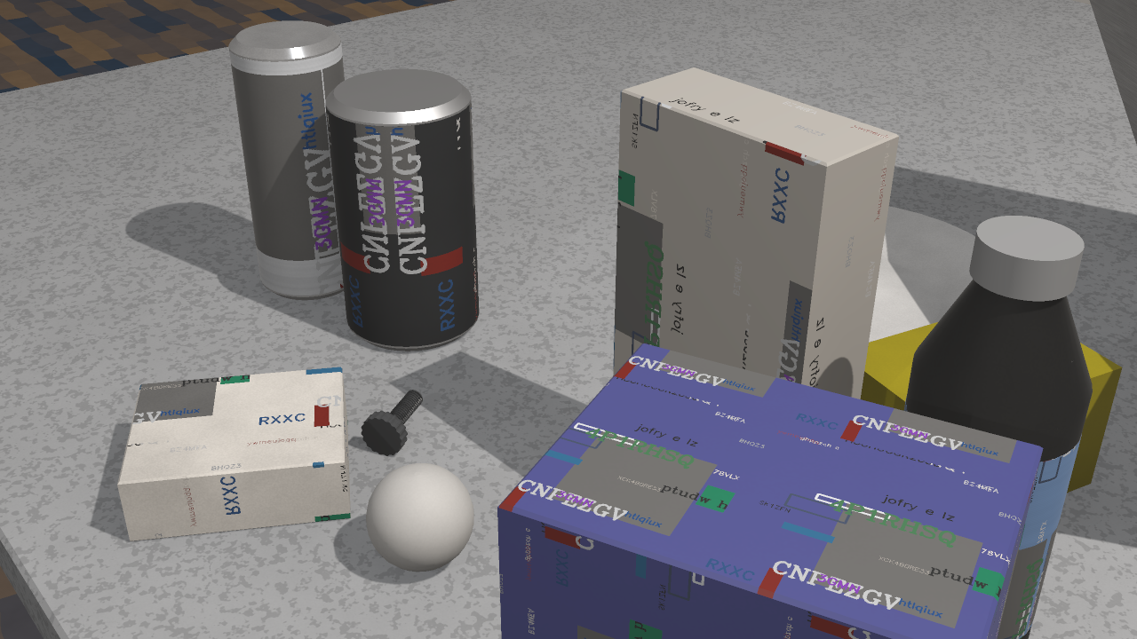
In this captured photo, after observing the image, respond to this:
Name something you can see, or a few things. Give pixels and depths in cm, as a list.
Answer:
- box (236, 454): 47.6 cm
- bolt (390, 426): 51.5 cm

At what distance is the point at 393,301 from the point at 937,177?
38.5 centimetres

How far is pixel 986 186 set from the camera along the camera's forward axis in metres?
0.770

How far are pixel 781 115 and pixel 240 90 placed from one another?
0.964ft

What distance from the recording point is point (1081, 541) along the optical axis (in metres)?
0.478

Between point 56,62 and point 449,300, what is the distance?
282.9 cm

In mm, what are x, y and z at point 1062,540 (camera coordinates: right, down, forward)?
(192, 86, 479)

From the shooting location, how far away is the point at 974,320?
0.366m

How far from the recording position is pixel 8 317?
0.624m

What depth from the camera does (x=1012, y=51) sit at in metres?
1.004

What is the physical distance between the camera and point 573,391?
1.861ft

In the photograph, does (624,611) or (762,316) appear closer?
(624,611)

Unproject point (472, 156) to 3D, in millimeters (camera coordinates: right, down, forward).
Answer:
(-45, -76, 574)

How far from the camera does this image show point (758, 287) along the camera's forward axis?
411mm

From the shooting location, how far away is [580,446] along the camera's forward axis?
24.9 cm

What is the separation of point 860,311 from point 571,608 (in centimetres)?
21.6

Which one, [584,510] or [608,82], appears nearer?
[584,510]

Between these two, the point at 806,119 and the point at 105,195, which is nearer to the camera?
the point at 806,119
